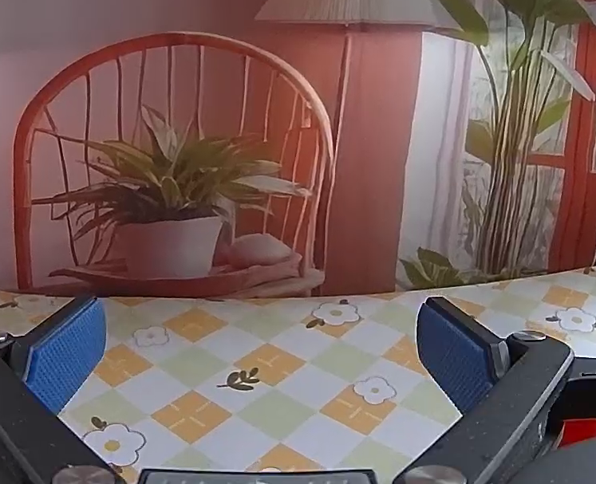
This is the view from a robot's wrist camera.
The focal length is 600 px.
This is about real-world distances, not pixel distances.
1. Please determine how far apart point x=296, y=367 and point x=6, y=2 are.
The Euclidean distance from point x=296, y=367 to point x=6, y=2 measures 50.4 centimetres.
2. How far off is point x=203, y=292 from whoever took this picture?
Measured from the camera, point x=203, y=292 is 82.6 centimetres away.
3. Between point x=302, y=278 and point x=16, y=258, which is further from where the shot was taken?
Looking at point x=16, y=258 and point x=302, y=278, the one further back is point x=302, y=278.
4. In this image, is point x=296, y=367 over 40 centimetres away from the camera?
Yes
